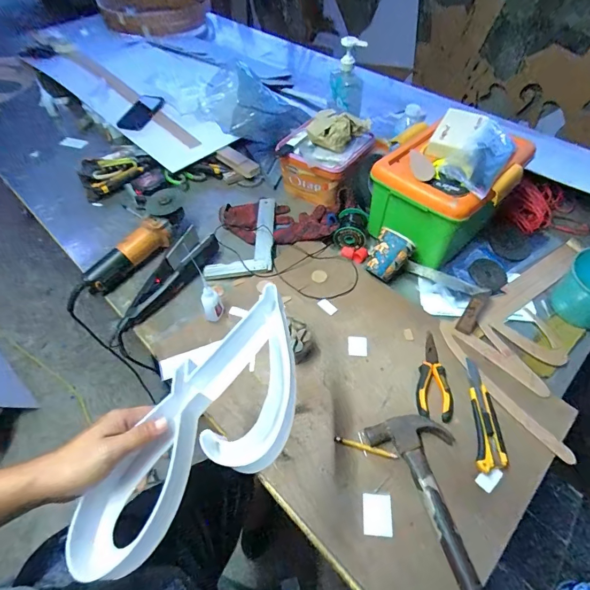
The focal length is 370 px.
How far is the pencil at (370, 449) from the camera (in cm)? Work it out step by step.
Opposite edges: (334, 438), (397, 458)
Physical span across the line of sight: about 10.2 cm
Apparent span = sqrt((397 - 334)^2 + (458 - 438)^2) = 66 px
Depth = focal length * physical span / apparent span = 370 * 10.2 / 66 = 57.2 cm
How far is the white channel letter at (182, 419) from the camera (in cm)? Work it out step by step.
Opposite edges: (66, 565), (294, 356)
Physical span across the line of sight: about 34.6 cm
Apparent span = sqrt((294 - 66)^2 + (565 - 356)^2) = 309 px
Depth = focal length * physical span / apparent span = 370 * 34.6 / 309 = 41.4 cm
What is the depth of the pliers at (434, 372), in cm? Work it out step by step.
Opposite edges: (429, 332), (429, 417)
Physical span across the line of sight: about 14.4 cm
Apparent span = 417 - 332 = 85 px
Depth = focal length * physical span / apparent span = 370 * 14.4 / 85 = 62.7 cm
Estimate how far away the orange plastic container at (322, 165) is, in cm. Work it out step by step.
Opposite edges: (368, 131), (321, 206)
Physical span across the line of sight: about 22.1 cm
Apparent span = sqrt((368 - 321)^2 + (206 - 131)^2) = 89 px
Depth = focal length * physical span / apparent span = 370 * 22.1 / 89 = 91.9 cm
